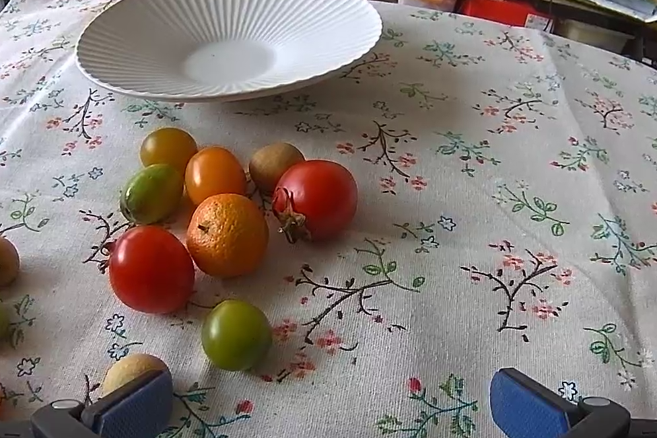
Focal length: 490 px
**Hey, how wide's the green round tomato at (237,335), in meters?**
0.026 meters

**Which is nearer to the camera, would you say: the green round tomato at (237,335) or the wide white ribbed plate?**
the green round tomato

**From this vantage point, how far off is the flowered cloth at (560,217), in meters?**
0.250 meters

